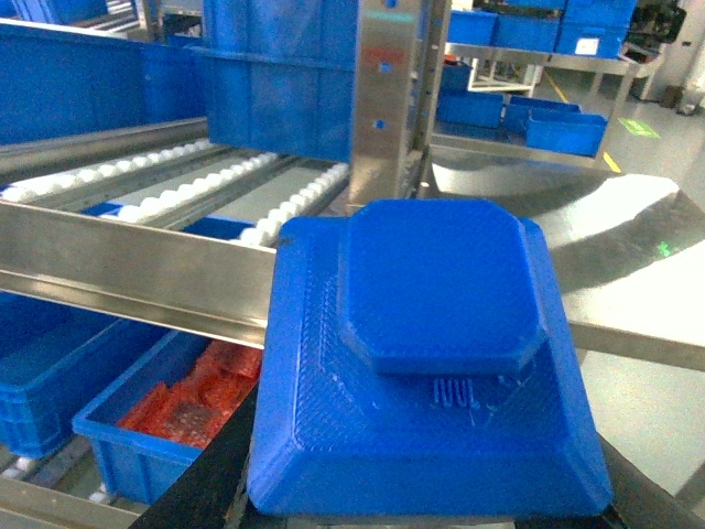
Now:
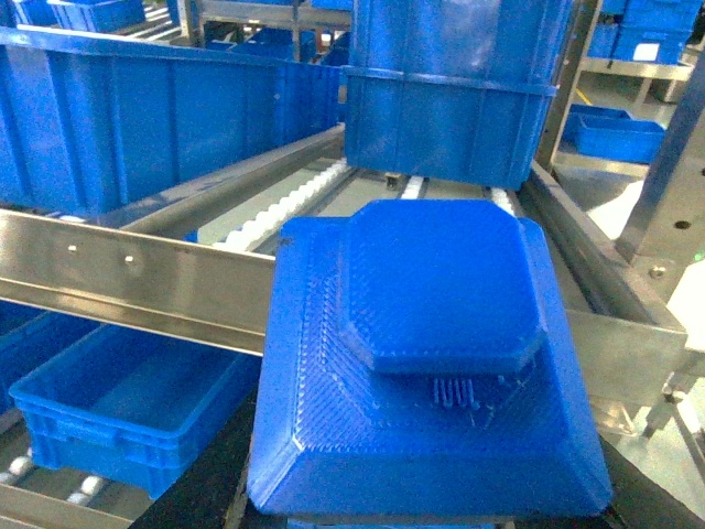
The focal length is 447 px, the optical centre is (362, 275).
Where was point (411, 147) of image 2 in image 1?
[262, 124]
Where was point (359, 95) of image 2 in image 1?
[210, 75]
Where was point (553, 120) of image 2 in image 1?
[425, 103]
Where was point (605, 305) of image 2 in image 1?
hidden
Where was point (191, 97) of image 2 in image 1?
[0, 68]
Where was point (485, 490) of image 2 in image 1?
on the gripper
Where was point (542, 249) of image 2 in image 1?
on the gripper
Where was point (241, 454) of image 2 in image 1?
on the gripper
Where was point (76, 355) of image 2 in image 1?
out of view
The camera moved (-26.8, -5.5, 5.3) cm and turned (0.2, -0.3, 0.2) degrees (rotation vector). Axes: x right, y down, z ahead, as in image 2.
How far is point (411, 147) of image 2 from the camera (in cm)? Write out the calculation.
Same point in image 1: (262, 124)
Lens distortion: small
Corrected for the turn = (262, 124) rotated by (-0.2, 0.3, -0.2) degrees = (264, 126)
Disparity in x = 264 − 411 = -147 px
Pixels from centre = 264 − 362 = -98 px
Depth = (focal length × move right − pixels from centre × move ahead) ÷ disparity = (447 × (-26.8) − (-98) × 5.3) ÷ (-147) = (-11979.6 − (-519.4)) ÷ (-147) = -11460.2 ÷ (-147) = 78.0 cm
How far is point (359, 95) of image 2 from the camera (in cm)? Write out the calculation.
Same point in image 1: (210, 75)
Lens distortion: small
Corrected for the turn = (210, 75) rotated by (-0.2, 0.3, -0.2) degrees = (212, 78)
Disparity in x = 212 − 359 = -147 px
Pixels from centre = 212 − 362 = -150 px
Depth = (focal length × move right − pixels from centre × move ahead) ÷ disparity = (447 × (-26.8) − (-150) × 5.3) ÷ (-147) = (-11979.6 − (-795)) ÷ (-147) = -11184.6 ÷ (-147) = 76.1 cm
